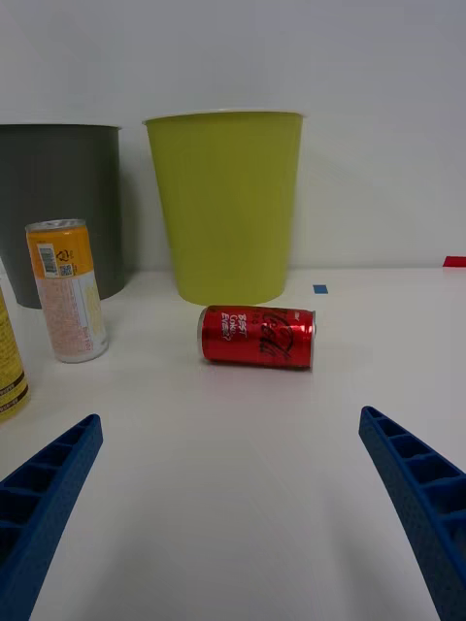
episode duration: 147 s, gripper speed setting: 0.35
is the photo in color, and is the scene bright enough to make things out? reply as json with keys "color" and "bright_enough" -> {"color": true, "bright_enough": true}
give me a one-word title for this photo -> cans
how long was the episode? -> the episode lasted 147 s.
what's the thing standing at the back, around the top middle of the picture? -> a yellow-green bin
The spot at (299,357) to the red can at pixel (256,337), how far? Use a full sentence. -> A straight line from the spot at (299,357) to the red can at pixel (256,337) would be 1.6 in long.
